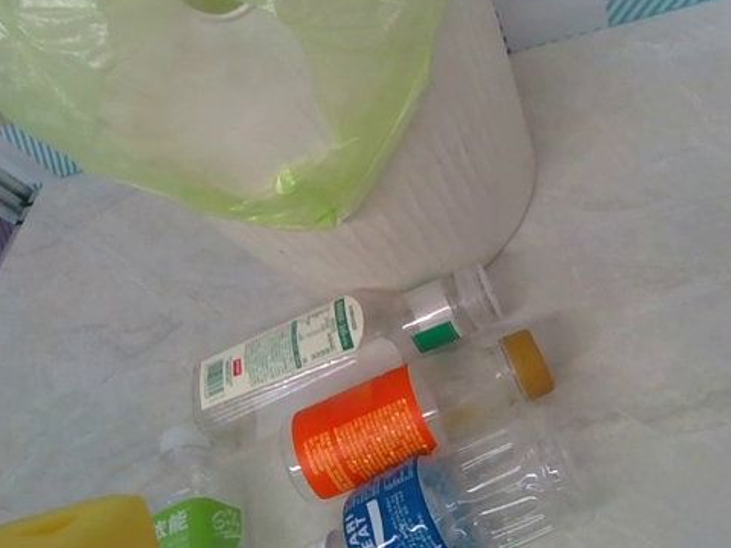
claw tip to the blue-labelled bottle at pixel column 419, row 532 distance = 21 centimetres
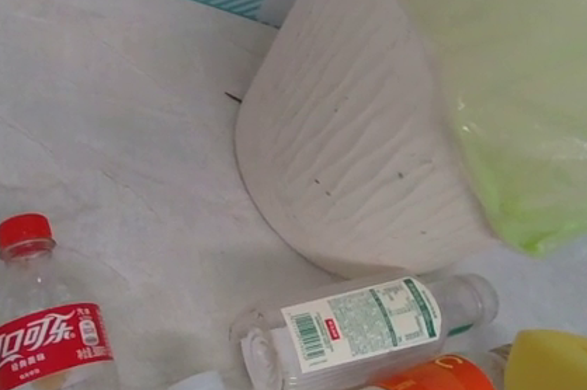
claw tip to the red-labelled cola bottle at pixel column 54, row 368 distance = 20 centimetres
